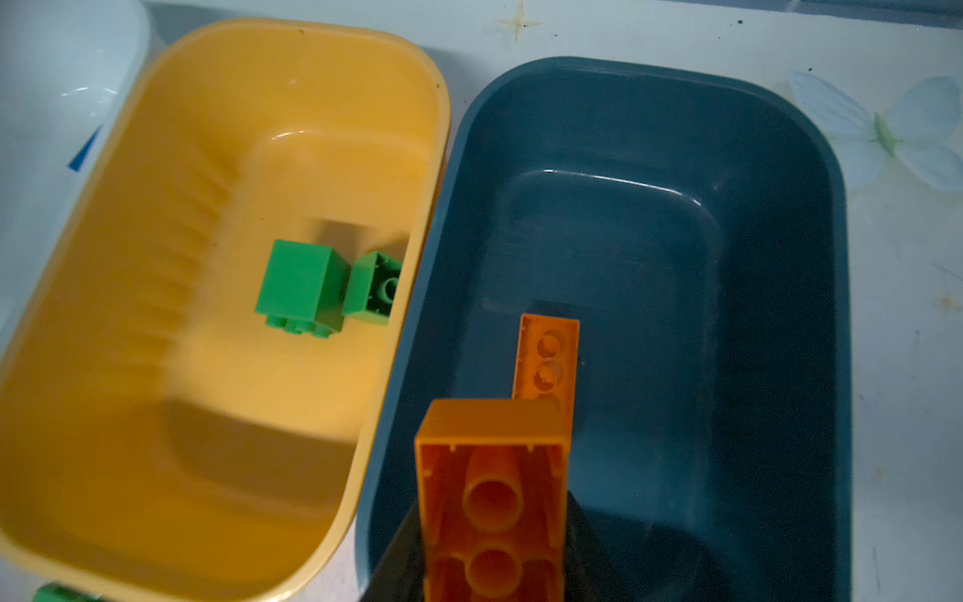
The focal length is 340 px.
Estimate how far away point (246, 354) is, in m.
0.20
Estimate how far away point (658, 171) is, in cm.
19.8
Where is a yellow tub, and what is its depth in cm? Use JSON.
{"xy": [188, 425], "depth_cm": 19.4}
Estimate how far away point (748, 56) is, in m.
0.23
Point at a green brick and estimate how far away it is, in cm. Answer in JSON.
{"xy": [306, 277], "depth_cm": 17.5}
